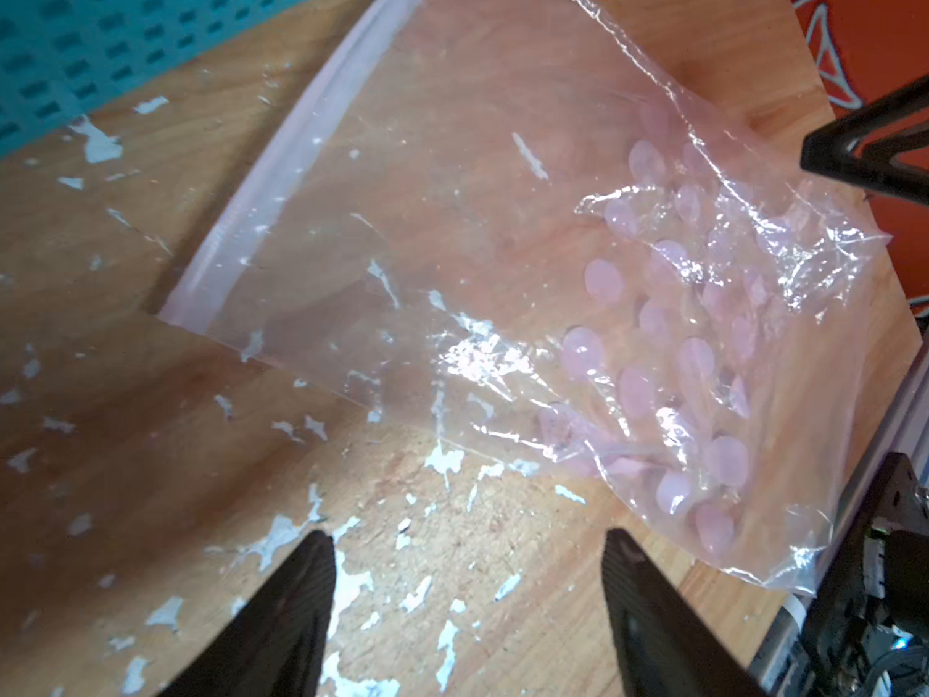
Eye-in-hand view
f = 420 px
How far is the teal basket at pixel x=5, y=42 from my fingertips, in metres? Answer in a sentence.
=> Right now, the teal basket is 0.139 metres from the gripper tips.
